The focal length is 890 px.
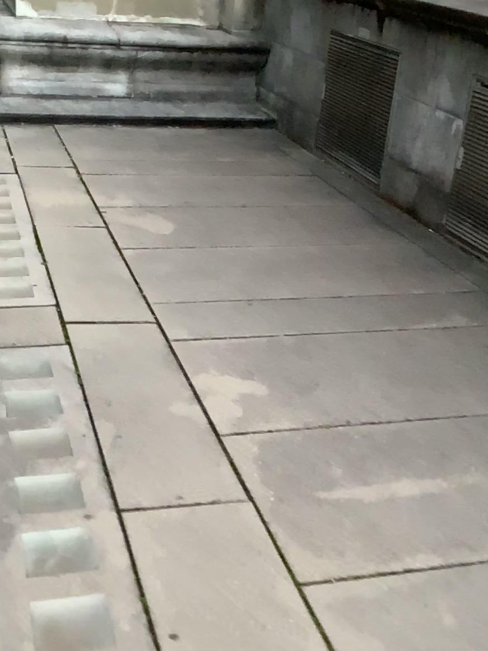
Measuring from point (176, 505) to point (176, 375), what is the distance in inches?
32.0

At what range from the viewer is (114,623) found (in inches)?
81.8

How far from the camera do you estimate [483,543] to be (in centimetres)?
250

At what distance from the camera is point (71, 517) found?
2428 mm

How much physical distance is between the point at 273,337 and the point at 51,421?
43.7 inches

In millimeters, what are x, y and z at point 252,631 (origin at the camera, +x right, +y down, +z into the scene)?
(20, 719, 2092)

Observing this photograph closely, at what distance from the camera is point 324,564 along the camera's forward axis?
2.35 metres

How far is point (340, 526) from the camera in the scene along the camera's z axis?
251 cm

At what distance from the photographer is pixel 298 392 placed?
324cm

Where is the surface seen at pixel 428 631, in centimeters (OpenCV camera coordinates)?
(44, 73, 215)

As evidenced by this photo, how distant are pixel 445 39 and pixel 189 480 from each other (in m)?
3.36

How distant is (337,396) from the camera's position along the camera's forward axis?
10.6 feet

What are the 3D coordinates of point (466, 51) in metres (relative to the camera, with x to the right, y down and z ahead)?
(1.20, -1.47, 4.83)

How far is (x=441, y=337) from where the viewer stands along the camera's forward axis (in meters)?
3.81

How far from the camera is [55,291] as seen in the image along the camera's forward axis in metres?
3.90
